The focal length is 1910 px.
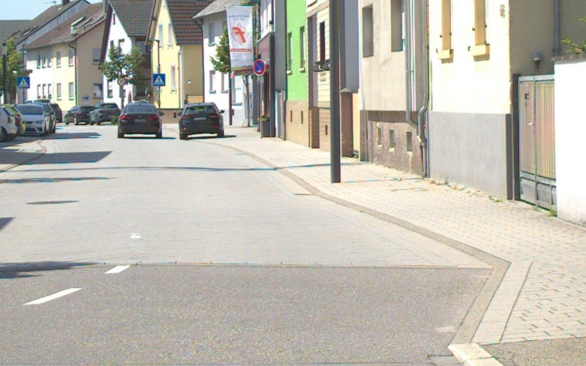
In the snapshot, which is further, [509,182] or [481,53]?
[481,53]

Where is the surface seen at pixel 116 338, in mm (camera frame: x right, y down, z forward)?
(-1105, 969, 11996)

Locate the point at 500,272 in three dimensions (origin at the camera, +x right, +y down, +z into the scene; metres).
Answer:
(1.72, 0.74, 15.91)

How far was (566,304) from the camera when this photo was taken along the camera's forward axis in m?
13.3

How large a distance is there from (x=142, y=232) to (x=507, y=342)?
29.7 feet

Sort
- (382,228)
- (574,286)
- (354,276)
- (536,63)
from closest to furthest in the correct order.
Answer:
(574,286) → (354,276) → (382,228) → (536,63)

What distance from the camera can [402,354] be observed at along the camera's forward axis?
37.7 ft

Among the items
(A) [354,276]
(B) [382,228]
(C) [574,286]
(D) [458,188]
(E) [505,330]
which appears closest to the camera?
(E) [505,330]

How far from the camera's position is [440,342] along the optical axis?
12065mm

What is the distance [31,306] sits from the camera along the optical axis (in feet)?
44.5

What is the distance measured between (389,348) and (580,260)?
5046 millimetres

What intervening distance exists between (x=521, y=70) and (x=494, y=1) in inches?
92.6

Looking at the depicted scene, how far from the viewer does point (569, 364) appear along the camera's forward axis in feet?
35.1

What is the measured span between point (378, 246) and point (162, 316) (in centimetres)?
569

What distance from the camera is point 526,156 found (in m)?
26.0

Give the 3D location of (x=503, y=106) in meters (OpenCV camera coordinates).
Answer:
(3.05, -1.09, 27.72)

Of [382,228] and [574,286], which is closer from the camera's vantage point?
[574,286]

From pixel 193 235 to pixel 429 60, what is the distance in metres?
14.9

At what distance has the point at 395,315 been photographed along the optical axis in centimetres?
1331

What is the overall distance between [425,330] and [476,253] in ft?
17.5

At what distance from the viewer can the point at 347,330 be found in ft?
41.4

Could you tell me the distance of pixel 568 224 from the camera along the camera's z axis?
20961 mm

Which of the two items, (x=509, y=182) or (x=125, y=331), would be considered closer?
(x=125, y=331)
